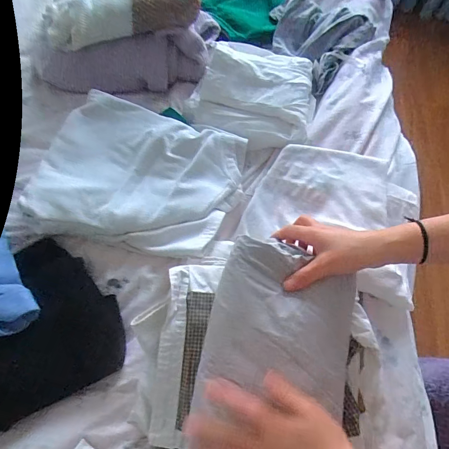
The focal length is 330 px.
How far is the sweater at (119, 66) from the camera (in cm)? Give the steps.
Edge pixels: (34, 67), (205, 59)
Actual size ≈ 34.7 cm
Size in pixels = sqrt((205 - 34)^2 + (67 - 59)^2) = 171 px
Distance = focal length * actual size / size in pixels = 330 * 34.7 / 171 = 67.0 cm
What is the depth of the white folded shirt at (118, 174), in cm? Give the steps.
Edge pixels: (46, 152), (227, 212)
Actual size ≈ 30.4 cm
Size in pixels = sqrt((227 - 46)^2 + (212 - 152)^2) = 191 px
Distance = focal length * actual size / size in pixels = 330 * 30.4 / 191 = 52.5 cm
